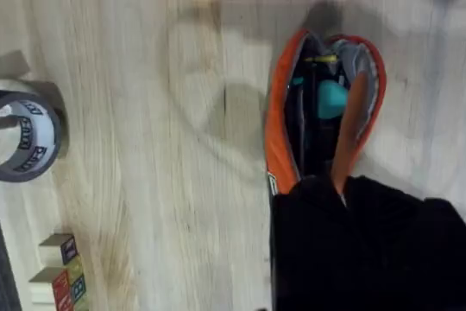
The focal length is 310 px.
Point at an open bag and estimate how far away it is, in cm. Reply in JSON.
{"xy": [324, 104], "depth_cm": 34.1}
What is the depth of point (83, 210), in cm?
41.8
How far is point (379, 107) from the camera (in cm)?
28.7
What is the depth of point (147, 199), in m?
0.411
